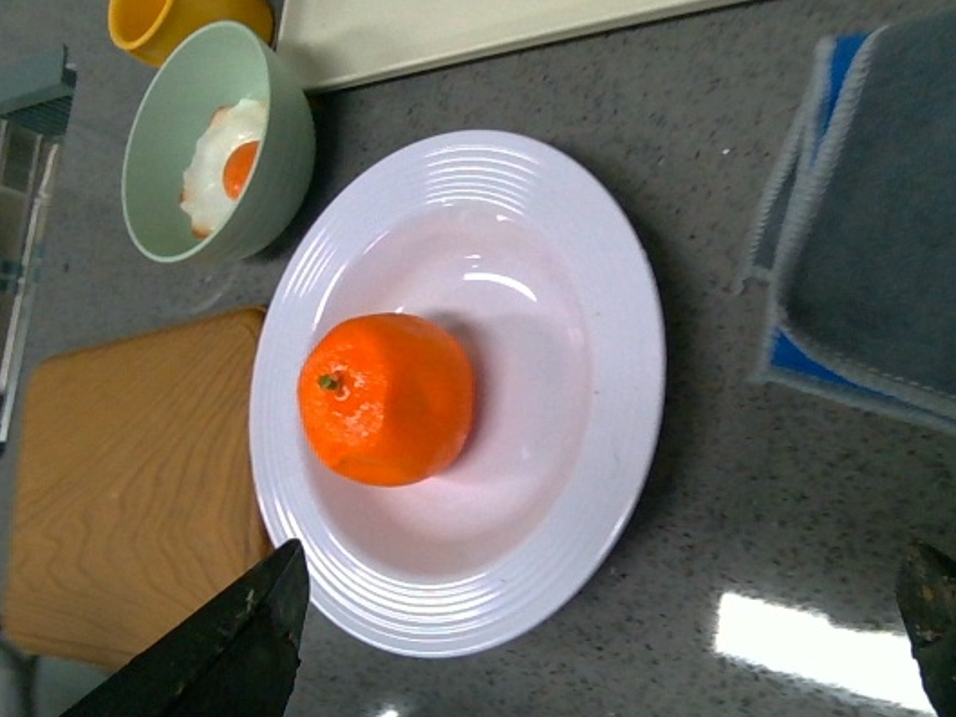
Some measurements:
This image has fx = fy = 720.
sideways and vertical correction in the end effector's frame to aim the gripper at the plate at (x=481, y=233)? 3.0 cm to the left, 2.8 cm down
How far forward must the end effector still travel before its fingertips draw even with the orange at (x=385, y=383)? 17.0 cm
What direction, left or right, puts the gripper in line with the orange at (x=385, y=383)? left
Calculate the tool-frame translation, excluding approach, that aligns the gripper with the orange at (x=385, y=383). 6.4 cm to the left, 6.7 cm down
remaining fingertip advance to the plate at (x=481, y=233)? 23.8 cm
